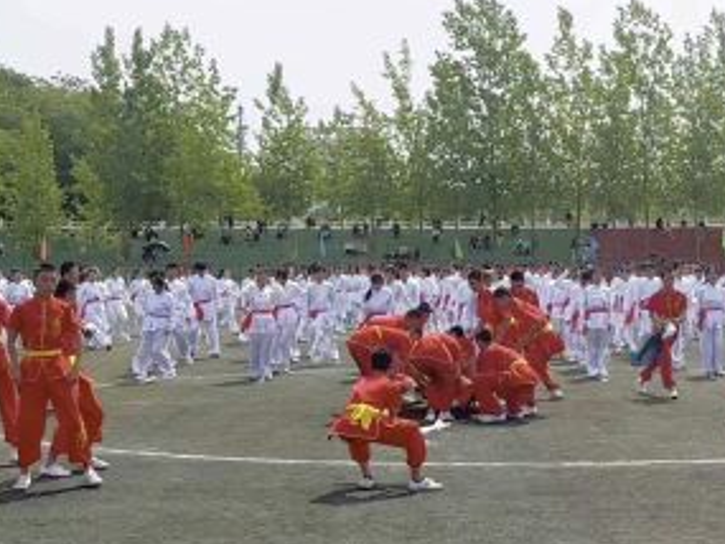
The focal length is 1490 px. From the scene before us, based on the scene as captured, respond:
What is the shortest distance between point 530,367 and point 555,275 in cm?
1501

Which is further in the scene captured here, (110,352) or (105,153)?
(105,153)

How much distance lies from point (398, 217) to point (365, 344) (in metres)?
54.7

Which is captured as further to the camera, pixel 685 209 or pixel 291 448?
pixel 685 209

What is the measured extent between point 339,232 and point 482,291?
5459 centimetres

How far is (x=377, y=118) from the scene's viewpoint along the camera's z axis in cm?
7518

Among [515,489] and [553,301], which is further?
[553,301]

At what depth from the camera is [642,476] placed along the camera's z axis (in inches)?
616

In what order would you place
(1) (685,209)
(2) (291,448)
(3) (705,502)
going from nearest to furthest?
(3) (705,502)
(2) (291,448)
(1) (685,209)

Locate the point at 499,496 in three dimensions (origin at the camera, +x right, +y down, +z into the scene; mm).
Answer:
(1339, 2194, 14457)

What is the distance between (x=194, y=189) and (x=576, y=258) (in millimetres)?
18118

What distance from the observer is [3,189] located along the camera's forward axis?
73.8 m

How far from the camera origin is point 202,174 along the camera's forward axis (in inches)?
2761

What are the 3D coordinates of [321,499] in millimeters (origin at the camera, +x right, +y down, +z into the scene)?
(-391, 2195, 14376)

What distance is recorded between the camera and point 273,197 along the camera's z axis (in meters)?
77.1

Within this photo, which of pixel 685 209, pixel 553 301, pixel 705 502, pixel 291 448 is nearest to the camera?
pixel 705 502

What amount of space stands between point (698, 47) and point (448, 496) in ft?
194

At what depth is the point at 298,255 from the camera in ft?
239

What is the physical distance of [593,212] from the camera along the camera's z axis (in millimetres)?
72111

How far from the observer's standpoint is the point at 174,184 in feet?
230

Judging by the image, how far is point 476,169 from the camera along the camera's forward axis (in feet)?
224

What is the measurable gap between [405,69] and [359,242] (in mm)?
8888

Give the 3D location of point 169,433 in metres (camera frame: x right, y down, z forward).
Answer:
(-2.54, 2.13, 19.75)
